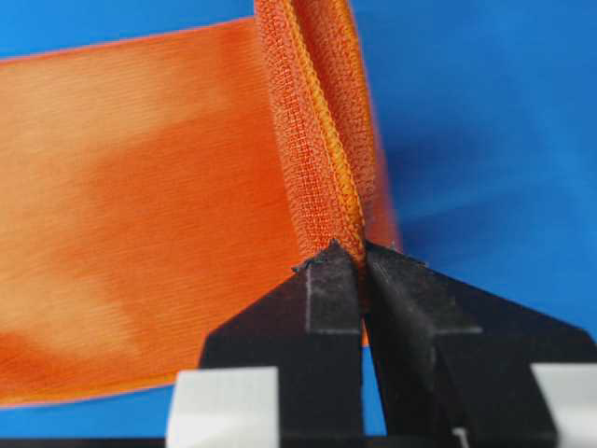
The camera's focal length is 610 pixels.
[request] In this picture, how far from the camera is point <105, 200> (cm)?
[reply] around 23.2 cm
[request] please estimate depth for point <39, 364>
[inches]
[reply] around 8.6 in
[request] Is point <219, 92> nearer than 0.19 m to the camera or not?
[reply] no
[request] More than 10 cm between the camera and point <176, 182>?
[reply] yes
